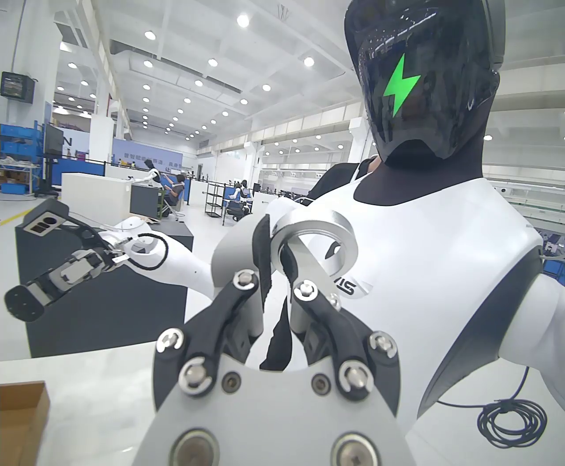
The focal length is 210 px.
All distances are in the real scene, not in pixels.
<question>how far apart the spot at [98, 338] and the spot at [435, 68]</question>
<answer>157.0 cm</answer>
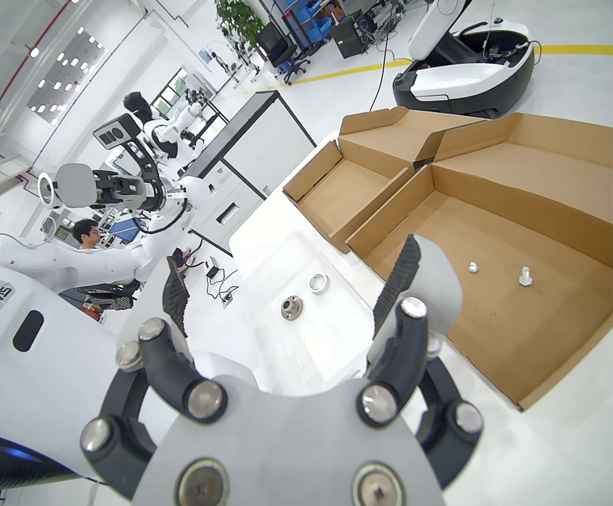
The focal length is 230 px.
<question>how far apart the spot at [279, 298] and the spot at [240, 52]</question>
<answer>525.2 cm</answer>
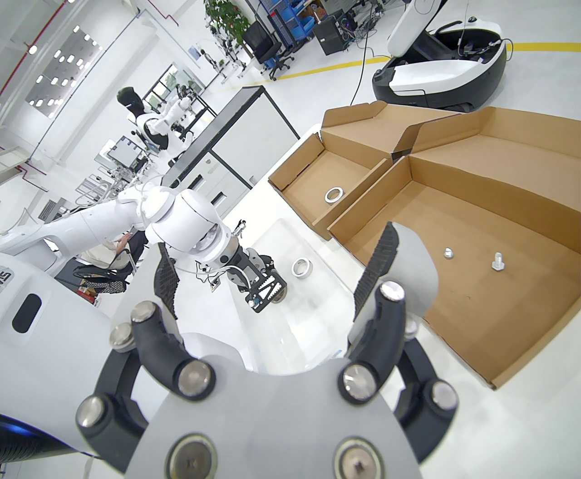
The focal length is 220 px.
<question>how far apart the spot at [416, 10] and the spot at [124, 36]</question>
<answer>628.7 cm</answer>
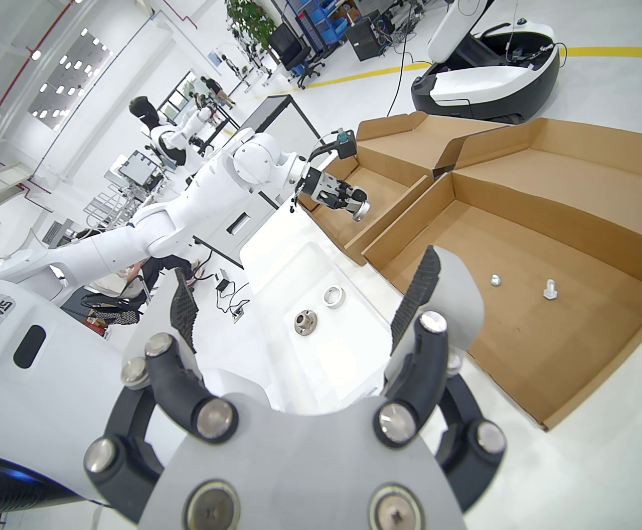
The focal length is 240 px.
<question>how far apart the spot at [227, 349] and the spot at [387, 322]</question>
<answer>180.1 cm</answer>
